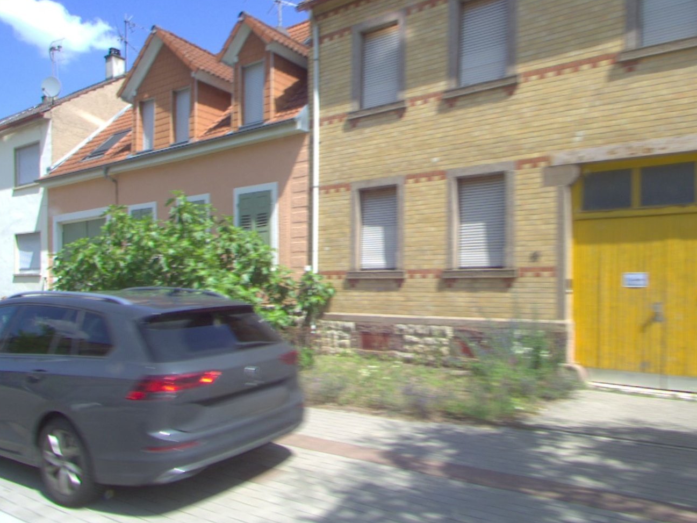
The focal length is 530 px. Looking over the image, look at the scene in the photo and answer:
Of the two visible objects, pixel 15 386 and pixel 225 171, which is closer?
pixel 15 386

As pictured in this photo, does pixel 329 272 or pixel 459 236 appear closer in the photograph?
pixel 459 236

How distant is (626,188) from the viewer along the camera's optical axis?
7.63m

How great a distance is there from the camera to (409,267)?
376 inches

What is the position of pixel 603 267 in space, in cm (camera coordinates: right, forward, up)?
(383, 770, -9)

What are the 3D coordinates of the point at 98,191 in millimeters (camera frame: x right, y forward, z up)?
(-7222, 15921, 1940)

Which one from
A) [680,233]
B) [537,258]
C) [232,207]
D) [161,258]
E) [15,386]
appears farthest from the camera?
[232,207]

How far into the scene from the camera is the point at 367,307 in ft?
33.0

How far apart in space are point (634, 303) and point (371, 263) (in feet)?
15.3

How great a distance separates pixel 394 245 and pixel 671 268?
461cm

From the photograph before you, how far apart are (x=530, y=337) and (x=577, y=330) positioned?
2.42 feet

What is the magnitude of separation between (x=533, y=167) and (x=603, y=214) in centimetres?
126

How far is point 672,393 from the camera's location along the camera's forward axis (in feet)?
23.2

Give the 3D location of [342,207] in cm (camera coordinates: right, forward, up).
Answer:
(-11, 1054, 102)

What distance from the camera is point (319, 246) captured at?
35.6 ft

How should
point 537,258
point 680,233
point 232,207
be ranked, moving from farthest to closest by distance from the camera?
point 232,207, point 537,258, point 680,233

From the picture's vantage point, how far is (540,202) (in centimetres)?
812

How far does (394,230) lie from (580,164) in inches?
137

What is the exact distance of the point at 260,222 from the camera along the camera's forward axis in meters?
11.9

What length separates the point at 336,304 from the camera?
10.5 meters

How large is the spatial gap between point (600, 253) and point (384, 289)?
3.80 meters

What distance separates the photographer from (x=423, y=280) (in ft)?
30.7

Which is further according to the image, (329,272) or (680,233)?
(329,272)
